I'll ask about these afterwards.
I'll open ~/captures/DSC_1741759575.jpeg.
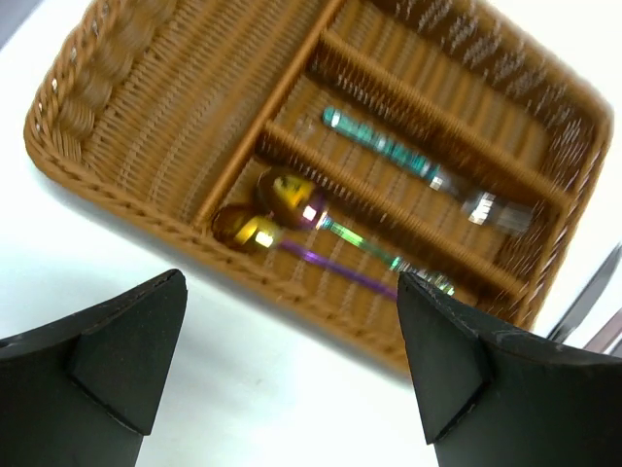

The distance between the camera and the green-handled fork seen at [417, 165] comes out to 0.35 m.
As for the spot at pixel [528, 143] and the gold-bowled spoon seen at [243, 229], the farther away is the spot at pixel [528, 143].
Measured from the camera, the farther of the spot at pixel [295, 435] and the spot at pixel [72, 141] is the spot at pixel [295, 435].
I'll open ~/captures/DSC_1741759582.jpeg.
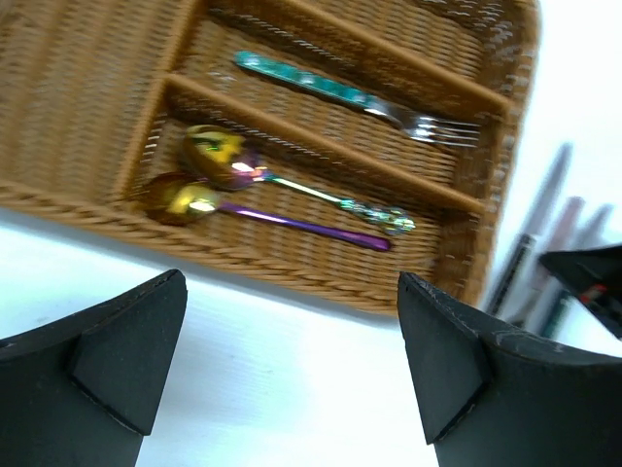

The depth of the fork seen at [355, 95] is 0.32 m.
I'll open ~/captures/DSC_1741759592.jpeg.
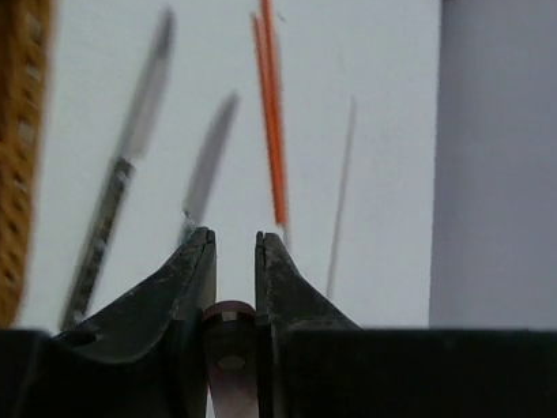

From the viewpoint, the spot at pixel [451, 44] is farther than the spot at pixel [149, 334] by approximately 0.78 m.
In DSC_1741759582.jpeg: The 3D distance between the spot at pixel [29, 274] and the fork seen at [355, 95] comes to 0.28 m.
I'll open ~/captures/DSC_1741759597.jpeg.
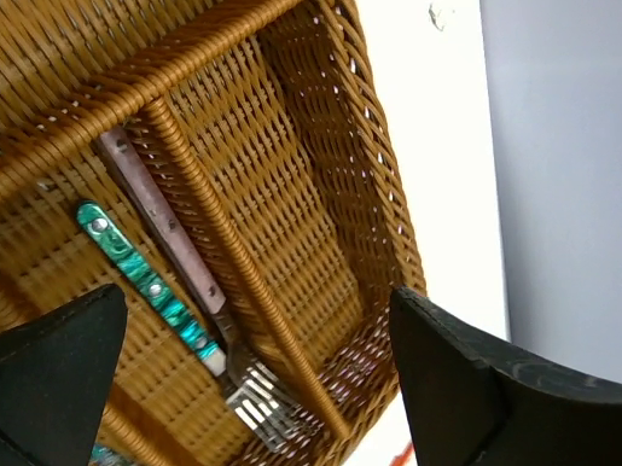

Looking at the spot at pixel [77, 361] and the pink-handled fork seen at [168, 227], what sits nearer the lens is the spot at pixel [77, 361].
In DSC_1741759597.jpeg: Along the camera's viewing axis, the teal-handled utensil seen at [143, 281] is 0.23 m out.
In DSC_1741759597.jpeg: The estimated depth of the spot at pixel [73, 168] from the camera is 0.20 m.
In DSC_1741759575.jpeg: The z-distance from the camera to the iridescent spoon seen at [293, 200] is 0.29 m.
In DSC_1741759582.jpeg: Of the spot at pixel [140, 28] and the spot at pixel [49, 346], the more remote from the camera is the spot at pixel [140, 28].
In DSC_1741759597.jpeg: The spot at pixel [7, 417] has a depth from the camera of 0.08 m.
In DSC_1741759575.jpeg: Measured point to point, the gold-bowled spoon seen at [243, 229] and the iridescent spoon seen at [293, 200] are 0.05 m apart.
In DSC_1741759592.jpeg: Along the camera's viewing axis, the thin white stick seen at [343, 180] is 0.58 m out.
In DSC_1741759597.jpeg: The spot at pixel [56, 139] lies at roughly 0.15 m from the camera.
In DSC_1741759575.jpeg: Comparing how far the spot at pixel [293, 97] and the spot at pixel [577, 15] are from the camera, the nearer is the spot at pixel [293, 97].
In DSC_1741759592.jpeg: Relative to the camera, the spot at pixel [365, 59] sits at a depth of 0.61 m.
